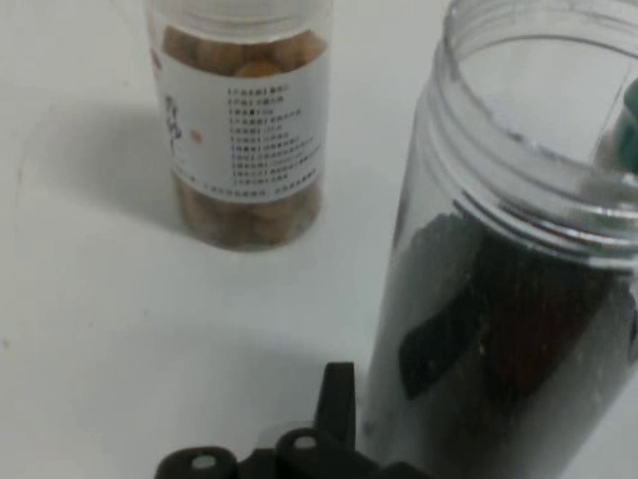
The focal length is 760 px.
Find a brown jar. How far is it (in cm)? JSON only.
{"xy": [241, 110], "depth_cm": 26.4}
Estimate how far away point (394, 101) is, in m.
0.40
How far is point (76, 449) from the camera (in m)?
0.27
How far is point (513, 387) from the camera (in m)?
0.17
